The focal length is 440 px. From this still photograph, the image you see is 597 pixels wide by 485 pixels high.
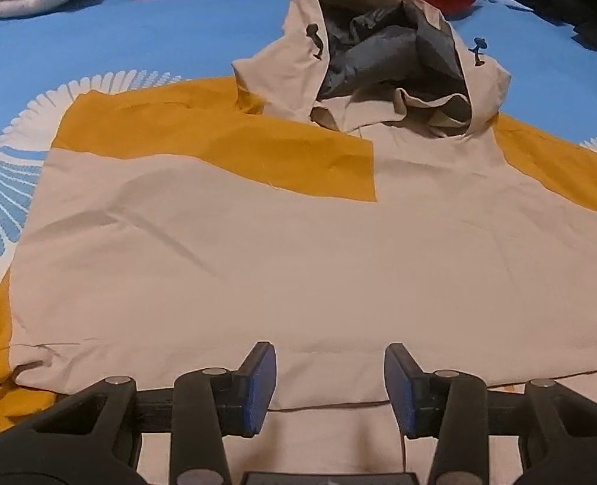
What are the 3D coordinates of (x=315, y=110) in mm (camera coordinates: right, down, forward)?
(14, -114, 368)

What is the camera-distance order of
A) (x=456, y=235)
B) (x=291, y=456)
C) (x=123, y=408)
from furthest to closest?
1. (x=456, y=235)
2. (x=291, y=456)
3. (x=123, y=408)

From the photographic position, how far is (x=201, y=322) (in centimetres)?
25.7

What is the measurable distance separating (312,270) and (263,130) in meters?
0.120

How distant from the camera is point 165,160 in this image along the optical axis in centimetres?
30.8

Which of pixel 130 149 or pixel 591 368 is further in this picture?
pixel 130 149

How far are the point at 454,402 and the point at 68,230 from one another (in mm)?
282

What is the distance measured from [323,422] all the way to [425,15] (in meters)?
0.369

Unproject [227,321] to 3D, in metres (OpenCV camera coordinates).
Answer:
(-0.043, 0.047, 0.259)

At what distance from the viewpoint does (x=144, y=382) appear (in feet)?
0.753

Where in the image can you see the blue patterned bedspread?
(156, 46)

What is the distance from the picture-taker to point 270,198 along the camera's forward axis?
31.3cm

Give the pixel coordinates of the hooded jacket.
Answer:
(322, 254)

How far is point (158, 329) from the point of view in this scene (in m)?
0.250

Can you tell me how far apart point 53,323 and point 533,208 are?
0.379 m

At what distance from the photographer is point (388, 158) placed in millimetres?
342

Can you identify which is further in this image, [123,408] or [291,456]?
[291,456]

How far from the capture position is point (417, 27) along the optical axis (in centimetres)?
36.2

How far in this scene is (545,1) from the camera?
28.59 inches
